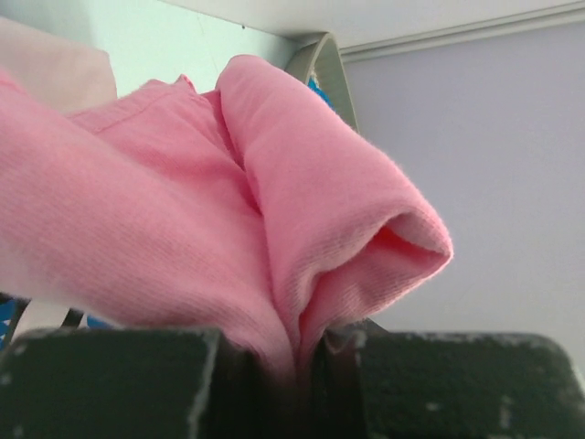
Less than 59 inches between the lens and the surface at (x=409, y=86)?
Yes.

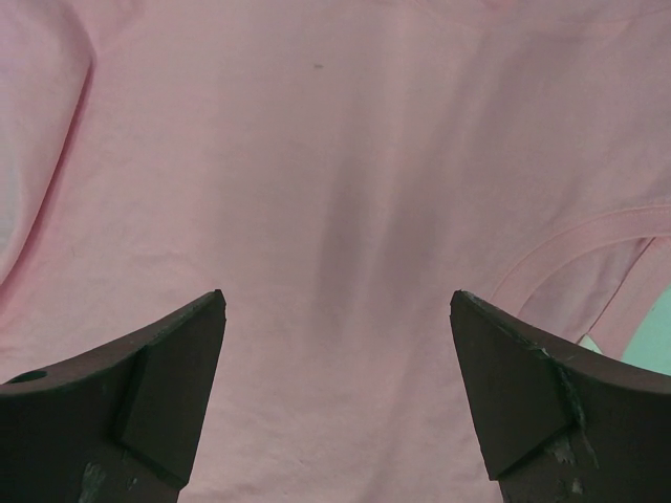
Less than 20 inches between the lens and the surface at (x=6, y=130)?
Yes.

